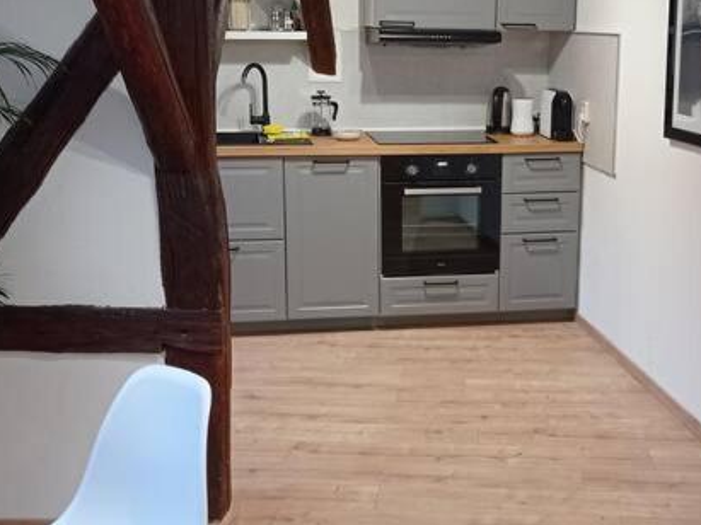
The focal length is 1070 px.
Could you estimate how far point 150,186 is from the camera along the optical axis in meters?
3.17

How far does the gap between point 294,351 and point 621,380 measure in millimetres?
1587

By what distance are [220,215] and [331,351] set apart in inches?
84.7

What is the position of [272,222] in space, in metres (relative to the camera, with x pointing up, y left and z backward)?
(0.20, 0.38, -5.38)

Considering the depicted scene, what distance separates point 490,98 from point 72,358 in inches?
134

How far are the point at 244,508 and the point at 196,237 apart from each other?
3.20 feet

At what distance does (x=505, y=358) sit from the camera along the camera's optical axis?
201 inches

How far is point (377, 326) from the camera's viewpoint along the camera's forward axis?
563 cm

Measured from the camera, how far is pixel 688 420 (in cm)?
414

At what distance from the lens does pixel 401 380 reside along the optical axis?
15.8 feet

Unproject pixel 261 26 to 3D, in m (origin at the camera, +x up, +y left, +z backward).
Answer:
(1.26, 0.47, -5.82)

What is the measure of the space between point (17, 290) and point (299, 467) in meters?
1.20

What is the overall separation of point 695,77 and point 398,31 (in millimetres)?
2032

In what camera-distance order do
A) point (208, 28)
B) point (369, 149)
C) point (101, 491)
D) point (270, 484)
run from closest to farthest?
point (101, 491)
point (208, 28)
point (270, 484)
point (369, 149)

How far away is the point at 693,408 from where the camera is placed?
13.5 feet

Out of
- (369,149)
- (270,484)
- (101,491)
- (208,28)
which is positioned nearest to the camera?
(101,491)

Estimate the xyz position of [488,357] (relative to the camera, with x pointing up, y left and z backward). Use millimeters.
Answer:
(-458, -670, -5144)

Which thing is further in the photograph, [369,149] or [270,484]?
[369,149]

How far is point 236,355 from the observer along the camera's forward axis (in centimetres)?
524

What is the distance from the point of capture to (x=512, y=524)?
339 cm

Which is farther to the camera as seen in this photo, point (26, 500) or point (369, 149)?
point (369, 149)

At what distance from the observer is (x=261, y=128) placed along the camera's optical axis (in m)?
5.78

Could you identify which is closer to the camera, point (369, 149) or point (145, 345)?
point (145, 345)
